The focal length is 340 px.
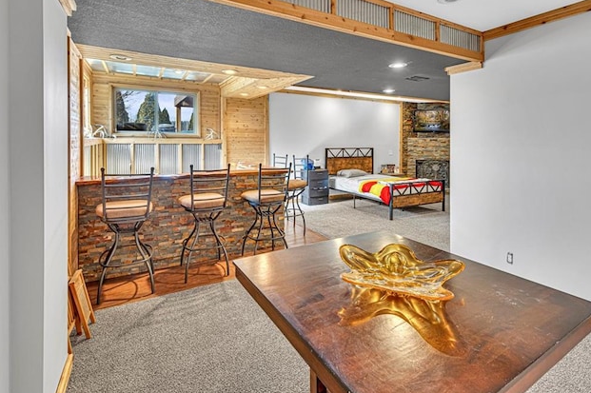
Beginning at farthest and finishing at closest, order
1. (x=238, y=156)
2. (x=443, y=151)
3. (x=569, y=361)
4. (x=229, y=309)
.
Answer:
(x=443, y=151)
(x=238, y=156)
(x=229, y=309)
(x=569, y=361)

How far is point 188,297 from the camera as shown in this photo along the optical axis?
3.21m

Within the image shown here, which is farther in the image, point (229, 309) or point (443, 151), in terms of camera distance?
point (443, 151)

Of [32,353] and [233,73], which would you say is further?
[233,73]

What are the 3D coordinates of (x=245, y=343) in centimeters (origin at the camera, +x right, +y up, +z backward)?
(-36, -105, -244)

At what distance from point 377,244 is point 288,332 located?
1018 mm

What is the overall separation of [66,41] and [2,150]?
1117 millimetres

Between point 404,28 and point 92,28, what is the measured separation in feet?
8.89

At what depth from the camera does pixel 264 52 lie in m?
3.74

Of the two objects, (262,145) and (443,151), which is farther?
(443,151)

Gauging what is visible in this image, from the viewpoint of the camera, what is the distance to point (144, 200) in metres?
3.55

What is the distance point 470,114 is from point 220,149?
5566 mm

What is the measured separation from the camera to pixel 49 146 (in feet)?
5.42

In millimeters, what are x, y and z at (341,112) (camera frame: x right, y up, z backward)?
(1245, 2282, -9217)

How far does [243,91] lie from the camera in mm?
7014

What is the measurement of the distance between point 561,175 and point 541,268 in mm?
872

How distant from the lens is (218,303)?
3.08m

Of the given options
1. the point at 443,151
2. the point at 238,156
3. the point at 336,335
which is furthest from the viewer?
the point at 443,151

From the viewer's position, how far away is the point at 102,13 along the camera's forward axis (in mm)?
2656

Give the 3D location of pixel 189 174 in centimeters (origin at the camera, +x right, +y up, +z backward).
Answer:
(-118, 25, -379)

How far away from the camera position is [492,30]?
10.9 ft

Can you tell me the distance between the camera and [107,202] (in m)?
3.50

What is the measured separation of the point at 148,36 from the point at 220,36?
684 millimetres
